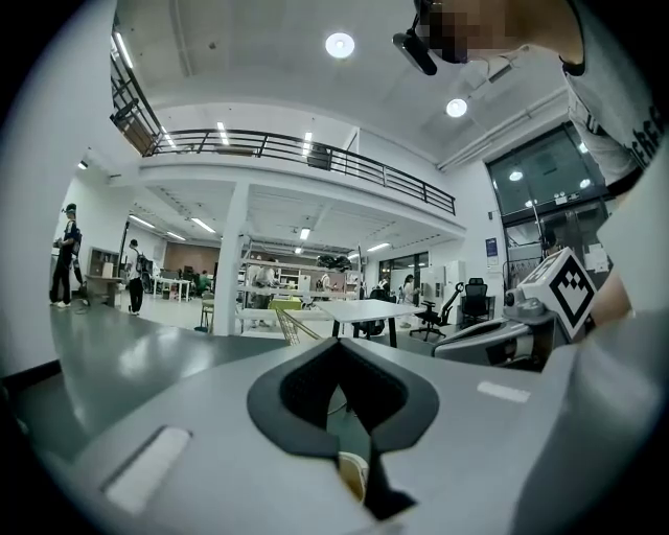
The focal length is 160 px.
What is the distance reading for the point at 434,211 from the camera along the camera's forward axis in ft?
10.59

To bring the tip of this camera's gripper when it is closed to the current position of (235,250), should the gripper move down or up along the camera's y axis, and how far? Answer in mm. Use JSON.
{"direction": "up", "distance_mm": 236}

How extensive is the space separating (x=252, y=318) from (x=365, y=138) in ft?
14.98

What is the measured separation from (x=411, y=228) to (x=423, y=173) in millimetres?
1653

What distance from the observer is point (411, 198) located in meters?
3.01

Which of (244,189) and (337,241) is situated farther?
(337,241)

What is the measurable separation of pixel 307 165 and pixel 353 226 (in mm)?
2062

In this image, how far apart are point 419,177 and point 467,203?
1597 mm

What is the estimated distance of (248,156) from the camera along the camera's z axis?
239.3 cm

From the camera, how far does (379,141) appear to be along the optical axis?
3447 millimetres

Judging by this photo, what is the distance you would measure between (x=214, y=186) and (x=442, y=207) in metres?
5.31

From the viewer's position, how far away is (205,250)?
5374 millimetres

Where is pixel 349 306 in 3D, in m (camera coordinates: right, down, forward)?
(0.100, 0.353, 1.254)

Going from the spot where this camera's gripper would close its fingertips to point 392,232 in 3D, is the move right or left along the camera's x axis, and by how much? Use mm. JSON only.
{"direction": "right", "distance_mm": 1646}

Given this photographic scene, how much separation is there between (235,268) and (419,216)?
11.666 feet

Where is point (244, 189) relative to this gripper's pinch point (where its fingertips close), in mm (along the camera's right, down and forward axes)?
(-1421, -1172, 1966)

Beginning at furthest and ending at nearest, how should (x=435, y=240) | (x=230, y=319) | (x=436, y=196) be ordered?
1. (x=435, y=240)
2. (x=436, y=196)
3. (x=230, y=319)

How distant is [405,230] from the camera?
4310mm

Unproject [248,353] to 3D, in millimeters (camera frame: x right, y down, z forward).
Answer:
(-1018, 1037, 1530)

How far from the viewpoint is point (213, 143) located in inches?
83.46

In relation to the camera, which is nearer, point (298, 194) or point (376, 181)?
point (298, 194)

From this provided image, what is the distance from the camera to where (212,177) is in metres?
1.92

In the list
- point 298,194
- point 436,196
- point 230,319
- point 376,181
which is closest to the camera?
point 230,319

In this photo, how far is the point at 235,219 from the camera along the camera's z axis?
2.01 meters

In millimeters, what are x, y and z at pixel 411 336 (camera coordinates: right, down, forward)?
(1335, 1336, 2564)

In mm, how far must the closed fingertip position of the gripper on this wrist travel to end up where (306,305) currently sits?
5662

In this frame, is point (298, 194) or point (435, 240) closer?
point (298, 194)
